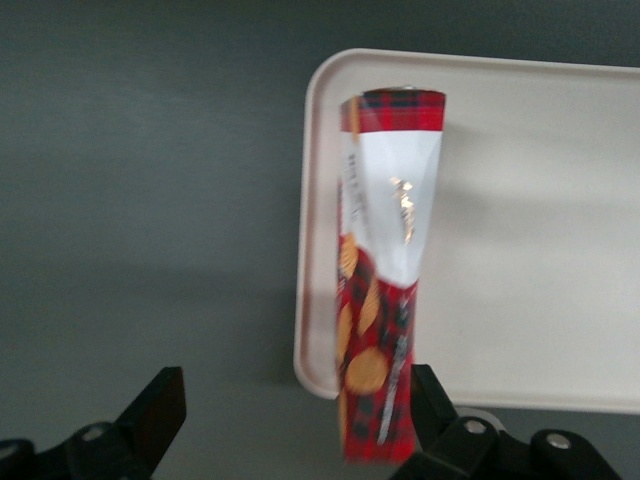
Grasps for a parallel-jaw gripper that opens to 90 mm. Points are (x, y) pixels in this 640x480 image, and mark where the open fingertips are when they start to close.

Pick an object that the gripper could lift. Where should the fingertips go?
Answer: [[320, 278], [425, 279]]

